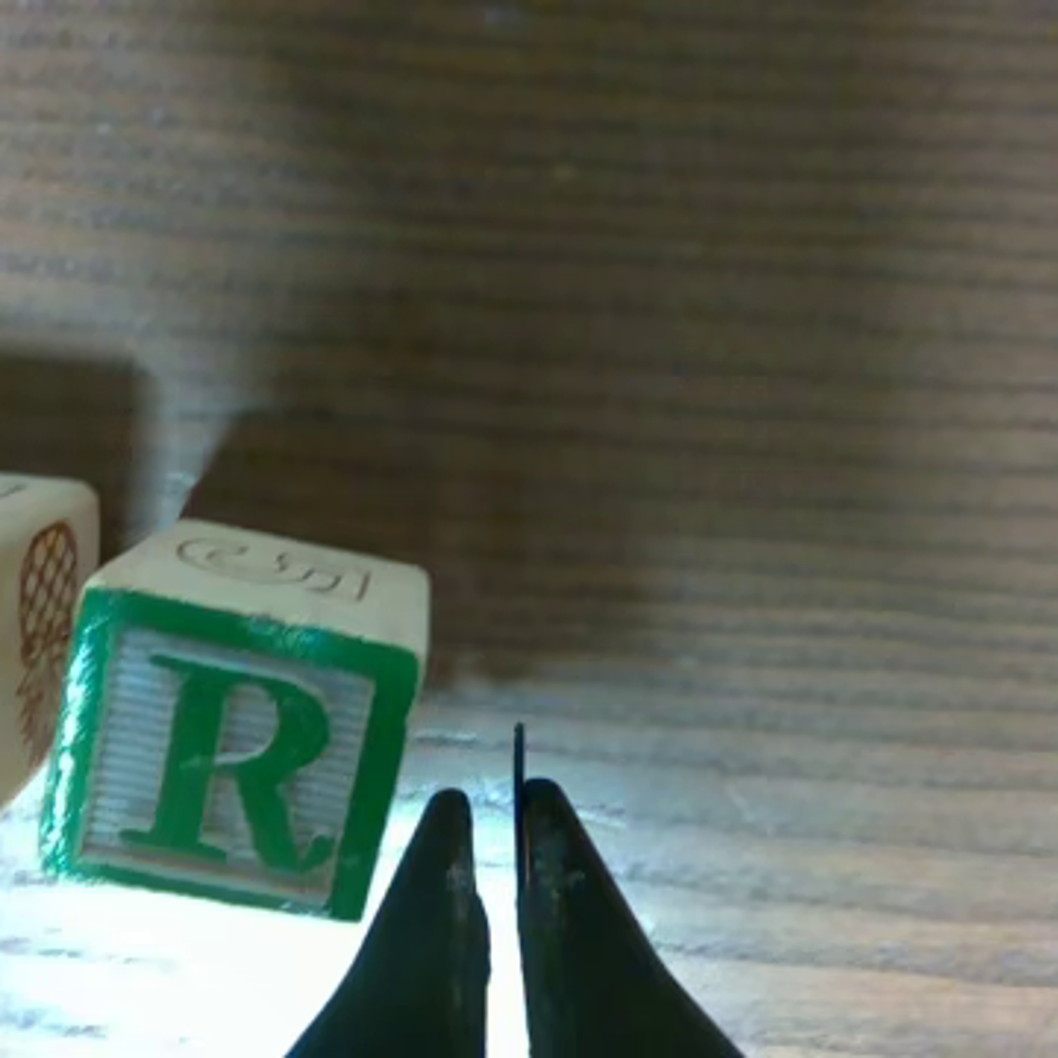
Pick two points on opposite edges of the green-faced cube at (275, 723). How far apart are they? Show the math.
Actual span: about 2.9 cm
Edge pixels: (68, 686), (401, 747)
Span in pixels = sqrt((401 - 68)^2 + (747 - 686)^2) = 339 px
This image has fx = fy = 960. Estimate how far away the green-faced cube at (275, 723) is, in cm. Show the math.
Distance from the camera = focal length * actual span / span in pixels = 960 * 2.9 / 339 = 8.2 cm
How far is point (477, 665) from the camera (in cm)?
11.4
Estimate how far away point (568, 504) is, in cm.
11.1
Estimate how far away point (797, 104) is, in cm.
10.5
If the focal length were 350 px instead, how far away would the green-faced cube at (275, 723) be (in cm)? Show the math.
Distance from the camera = focal length * actual span / span in pixels = 350 * 2.9 / 339 = 3.0 cm
